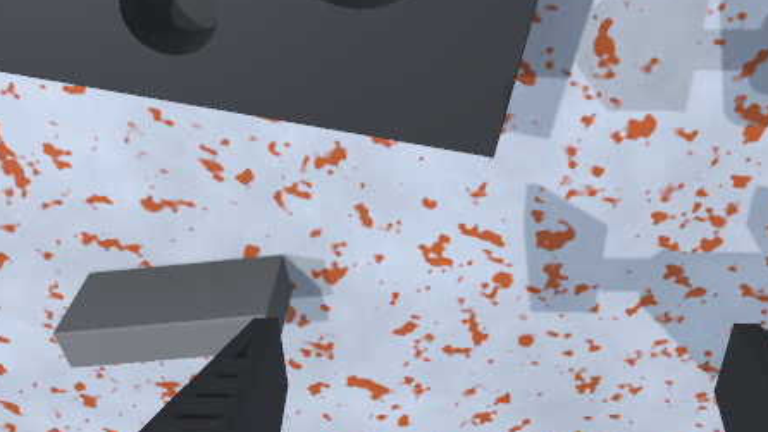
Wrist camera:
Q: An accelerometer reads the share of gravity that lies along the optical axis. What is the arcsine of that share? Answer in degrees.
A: ~53 deg.
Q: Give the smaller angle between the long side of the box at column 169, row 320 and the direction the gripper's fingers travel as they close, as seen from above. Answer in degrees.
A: ~7 deg.
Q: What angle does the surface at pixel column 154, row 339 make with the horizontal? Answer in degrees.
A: ~0 deg.
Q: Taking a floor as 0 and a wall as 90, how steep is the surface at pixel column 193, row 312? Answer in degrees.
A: ~89 deg.
